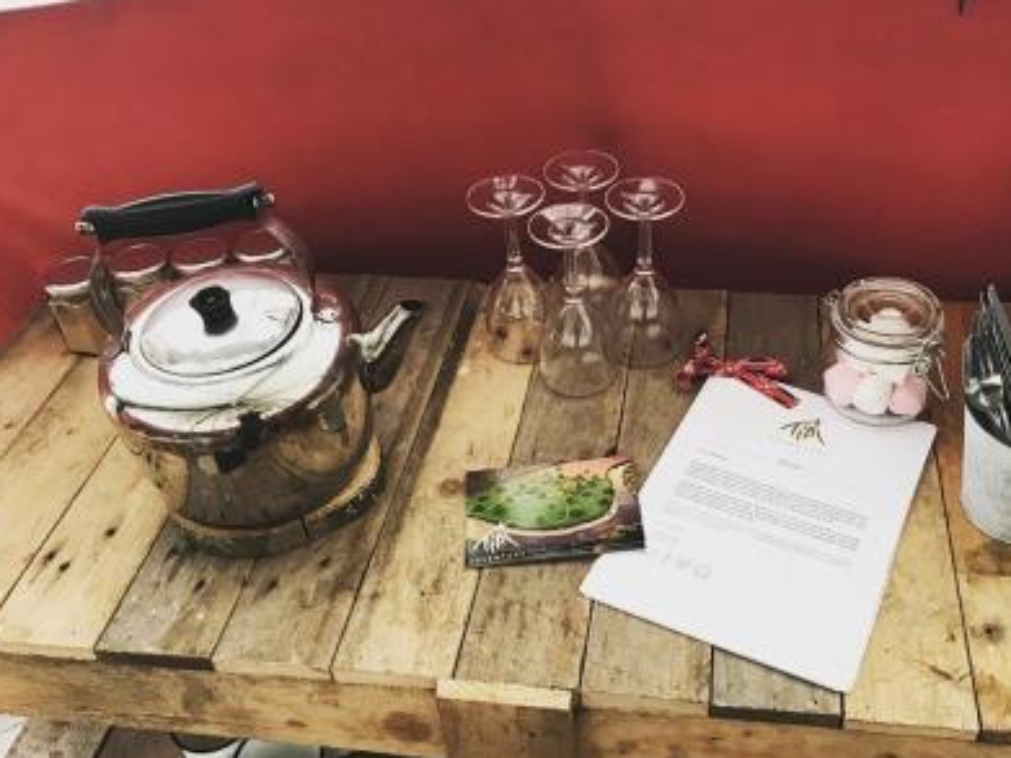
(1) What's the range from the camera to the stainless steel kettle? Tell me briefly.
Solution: 3.8 feet or so.
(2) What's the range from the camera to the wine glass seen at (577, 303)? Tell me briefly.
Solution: 4.6 feet or so.
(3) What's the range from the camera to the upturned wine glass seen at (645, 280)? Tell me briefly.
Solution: 4.6 feet or so.
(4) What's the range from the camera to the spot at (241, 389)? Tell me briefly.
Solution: 3.8 feet or so.
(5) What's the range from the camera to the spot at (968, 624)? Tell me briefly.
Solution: 3.9 feet or so.
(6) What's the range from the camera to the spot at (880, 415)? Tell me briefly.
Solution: 4.4 feet or so.
